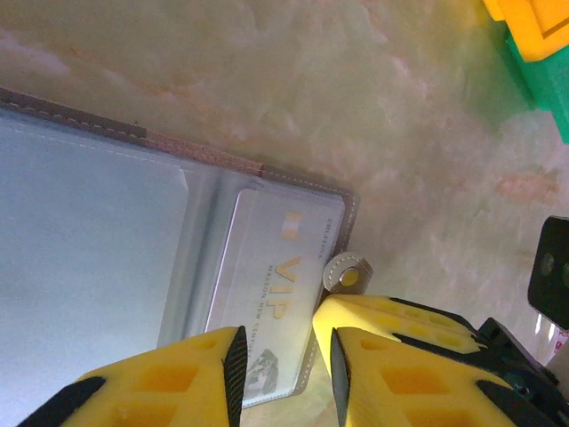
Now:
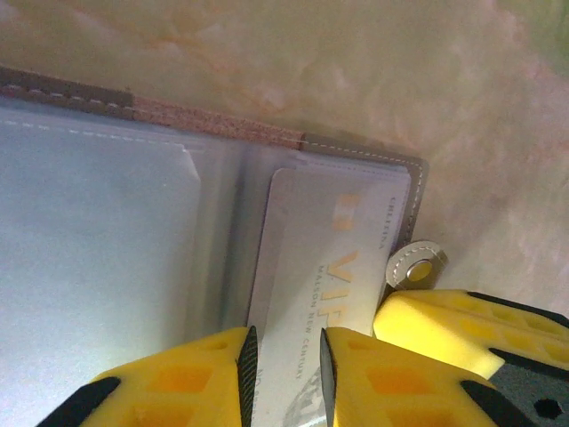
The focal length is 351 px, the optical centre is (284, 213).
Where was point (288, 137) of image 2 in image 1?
[251, 166]
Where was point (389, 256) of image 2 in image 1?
[326, 263]
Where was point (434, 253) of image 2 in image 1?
[359, 262]
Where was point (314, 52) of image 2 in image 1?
[271, 103]
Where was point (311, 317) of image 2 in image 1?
[261, 306]
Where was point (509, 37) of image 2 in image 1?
[423, 97]
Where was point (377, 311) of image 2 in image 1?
[316, 308]
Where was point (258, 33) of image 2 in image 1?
[231, 88]
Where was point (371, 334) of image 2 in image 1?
[311, 323]
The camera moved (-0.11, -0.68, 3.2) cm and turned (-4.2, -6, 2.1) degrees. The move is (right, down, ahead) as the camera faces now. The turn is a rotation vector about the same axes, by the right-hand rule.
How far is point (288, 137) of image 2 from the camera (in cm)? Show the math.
In image 1: (251, 166)
Lens distortion: small
Without the rotation = (251, 166) rotated by (4.2, 6, -2.1) degrees = (285, 140)
Disparity in x = 285 - 288 = -3 px, too small to triangulate
Depth by eye ≈ 9.7 cm
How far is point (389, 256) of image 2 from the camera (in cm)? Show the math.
In image 1: (326, 263)
Lens distortion: small
Without the rotation = (326, 263) rotated by (4.2, 6, -2.1) degrees = (365, 235)
Disparity in x = 365 - 389 = -24 px
Pixels from centre = 365 - 284 = 81 px
Depth = (focal length × move right - pixels from centre × move ahead) / disparity = (351 × (-0.11) - 81 × 3.2) / (-24) = (-38.61 - 259.2) / (-24) = -297.81 / (-24) = 12.4 cm
